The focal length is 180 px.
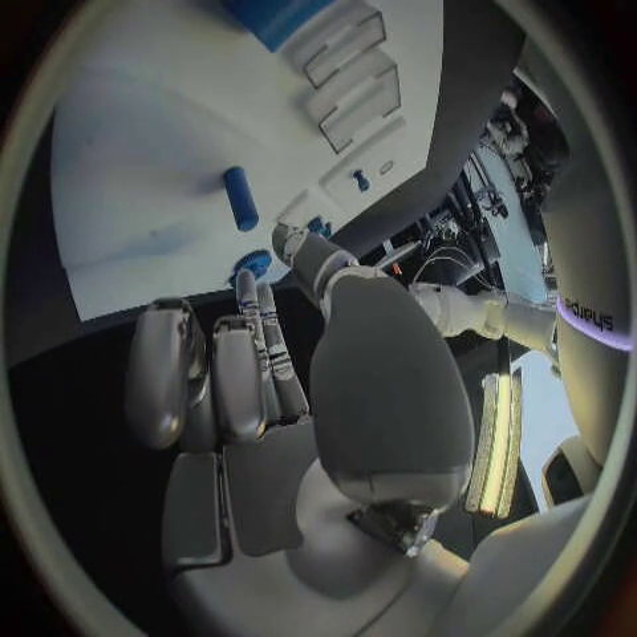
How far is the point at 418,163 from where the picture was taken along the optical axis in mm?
223

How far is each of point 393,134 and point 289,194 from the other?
0.13 metres

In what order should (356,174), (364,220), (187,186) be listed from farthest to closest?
(364,220) > (356,174) > (187,186)

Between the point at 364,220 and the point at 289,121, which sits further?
the point at 364,220

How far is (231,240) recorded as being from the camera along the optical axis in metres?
0.19

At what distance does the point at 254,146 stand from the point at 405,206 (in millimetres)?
422

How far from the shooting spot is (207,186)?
0.11 metres

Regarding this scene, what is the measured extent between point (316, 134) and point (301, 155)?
0.02 meters

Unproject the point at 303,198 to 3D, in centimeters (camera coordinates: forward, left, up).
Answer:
(19.1, 1.2, 11.2)

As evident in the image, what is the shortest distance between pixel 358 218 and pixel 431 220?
1.12 metres

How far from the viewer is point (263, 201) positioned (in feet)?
0.53

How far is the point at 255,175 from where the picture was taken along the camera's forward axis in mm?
128

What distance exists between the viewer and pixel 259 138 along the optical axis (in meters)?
0.10

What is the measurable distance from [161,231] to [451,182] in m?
0.63

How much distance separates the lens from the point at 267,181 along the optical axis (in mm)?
141

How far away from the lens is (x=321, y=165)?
15.7 cm

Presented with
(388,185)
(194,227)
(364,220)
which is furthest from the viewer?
(364,220)

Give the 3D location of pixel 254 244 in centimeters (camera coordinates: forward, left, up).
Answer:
(22.9, 8.1, 8.0)

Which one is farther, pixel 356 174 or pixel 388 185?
pixel 388 185

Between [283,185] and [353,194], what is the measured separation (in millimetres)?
120

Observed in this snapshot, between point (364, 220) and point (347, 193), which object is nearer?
point (347, 193)

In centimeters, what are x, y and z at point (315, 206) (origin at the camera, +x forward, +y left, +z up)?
(21.7, -0.2, 11.7)

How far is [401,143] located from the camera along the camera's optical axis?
6.44 inches
